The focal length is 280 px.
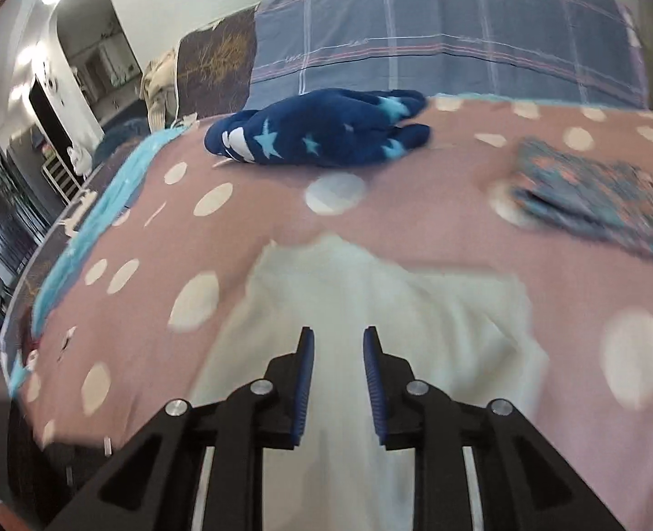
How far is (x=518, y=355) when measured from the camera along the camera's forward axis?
146 mm

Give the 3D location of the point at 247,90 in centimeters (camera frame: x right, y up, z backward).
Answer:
(-30.5, 66.3, -89.0)

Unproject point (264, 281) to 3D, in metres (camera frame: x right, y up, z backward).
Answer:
(-0.057, -0.015, -0.254)

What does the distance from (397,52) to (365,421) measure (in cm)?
89.7

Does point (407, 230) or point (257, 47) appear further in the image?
point (257, 47)

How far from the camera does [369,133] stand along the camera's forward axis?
298mm

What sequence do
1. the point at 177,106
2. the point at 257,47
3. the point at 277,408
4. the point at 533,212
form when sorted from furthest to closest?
the point at 177,106 > the point at 257,47 > the point at 533,212 > the point at 277,408

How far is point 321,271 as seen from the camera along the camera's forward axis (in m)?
0.243

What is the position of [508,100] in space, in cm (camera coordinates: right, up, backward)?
(45.2, 41.2, -50.2)

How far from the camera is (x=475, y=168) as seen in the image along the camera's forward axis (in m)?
0.273

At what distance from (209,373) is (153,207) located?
478 millimetres

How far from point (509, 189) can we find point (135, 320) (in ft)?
1.451

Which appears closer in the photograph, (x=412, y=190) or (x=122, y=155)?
(x=412, y=190)

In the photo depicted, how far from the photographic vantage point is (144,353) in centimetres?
24.3

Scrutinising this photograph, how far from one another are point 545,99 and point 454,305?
785 millimetres

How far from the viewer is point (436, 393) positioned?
2.93 inches

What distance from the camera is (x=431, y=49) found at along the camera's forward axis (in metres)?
0.592

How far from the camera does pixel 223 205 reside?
0.369m

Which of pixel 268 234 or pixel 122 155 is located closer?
pixel 268 234

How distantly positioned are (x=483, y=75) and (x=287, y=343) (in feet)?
2.715

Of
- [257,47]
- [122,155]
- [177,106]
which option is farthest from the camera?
[177,106]

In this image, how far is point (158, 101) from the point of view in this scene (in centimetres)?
102.1

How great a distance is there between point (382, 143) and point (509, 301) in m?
0.228
